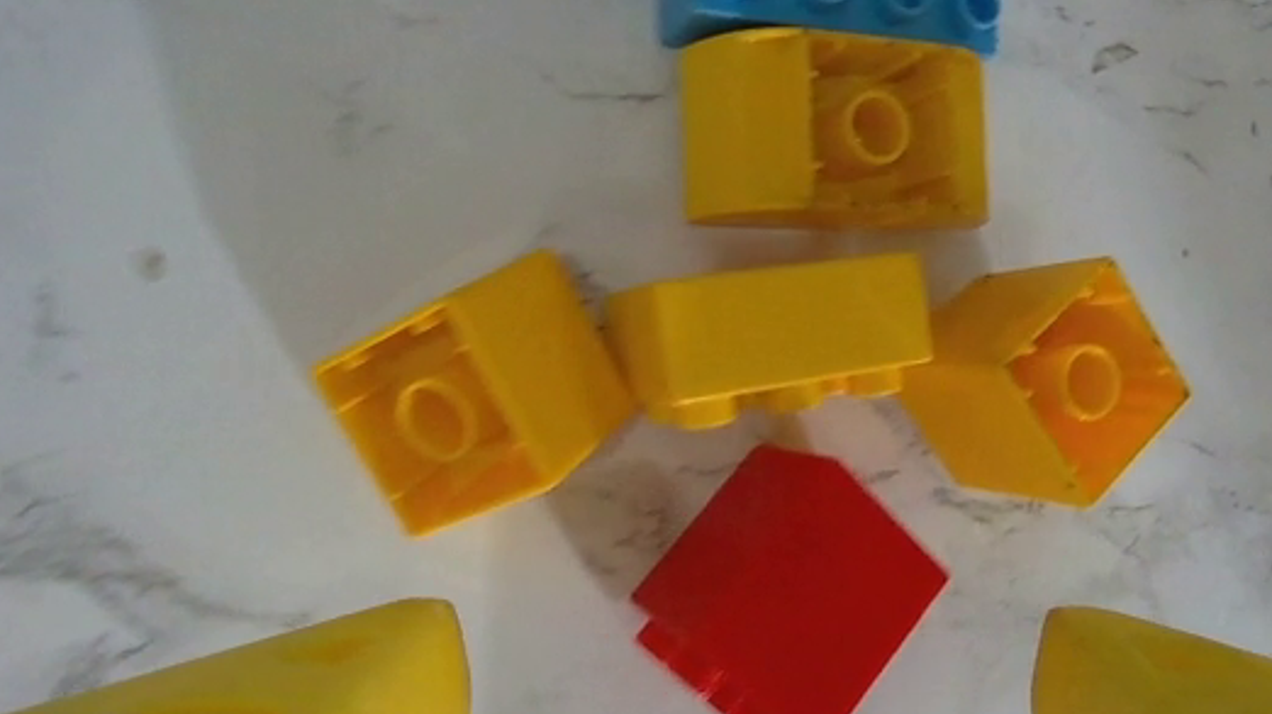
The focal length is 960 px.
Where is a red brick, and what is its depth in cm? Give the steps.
Position in the image: (788, 593)
Edges: (705, 699), (874, 497)
Span in the image = sqrt((874 - 705)^2 + (699 - 497)^2) = 263 px
Real span: about 4.3 cm
Depth = focal length * real span / span in the image = 960 * 4.3 / 263 = 15.7 cm
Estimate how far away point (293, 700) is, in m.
0.071
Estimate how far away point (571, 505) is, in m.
0.170
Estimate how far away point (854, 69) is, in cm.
17.3
